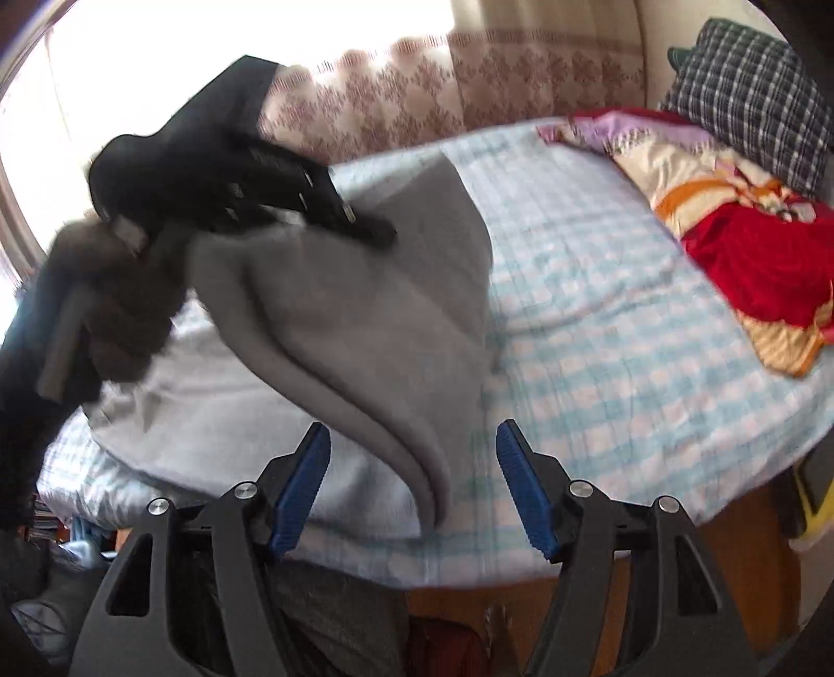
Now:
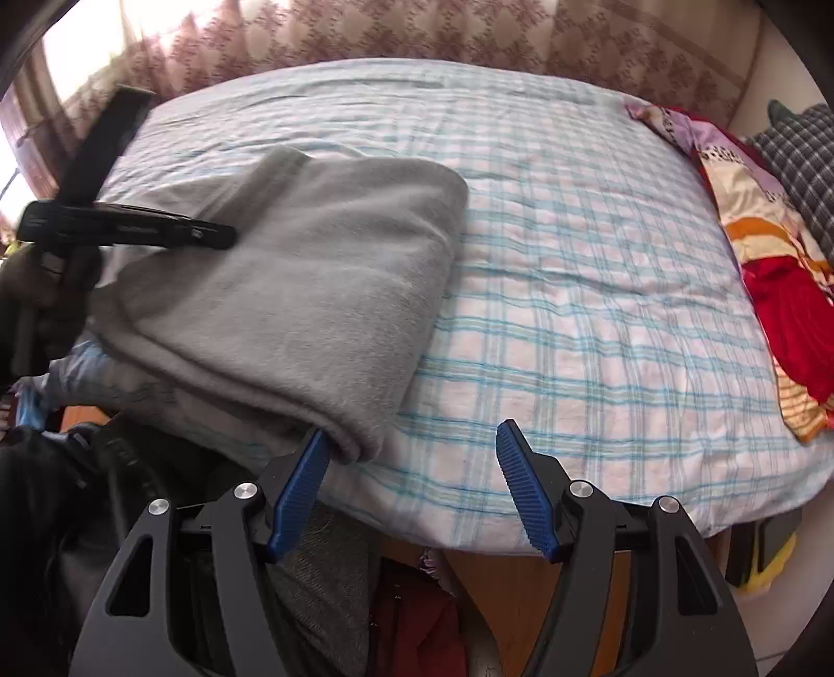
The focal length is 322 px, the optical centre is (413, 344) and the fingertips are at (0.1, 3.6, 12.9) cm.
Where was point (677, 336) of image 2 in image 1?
[616, 348]
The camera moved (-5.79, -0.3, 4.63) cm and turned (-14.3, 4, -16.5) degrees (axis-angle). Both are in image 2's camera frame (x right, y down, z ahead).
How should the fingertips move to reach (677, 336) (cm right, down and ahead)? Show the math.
In image 1: (616, 348)
Lens distortion: too large to triangulate
Estimated depth ≈ 19.3 cm
Right of the camera ≈ 21.2 cm
Down from the camera ≈ -0.6 cm
Offset = (right, down, depth) − fingertips = (21.2, -0.6, 19.3) − (0.1, 3.6, 12.9) = (21.1, -4.2, 6.4) cm
Is that point where the fingertips would close? no
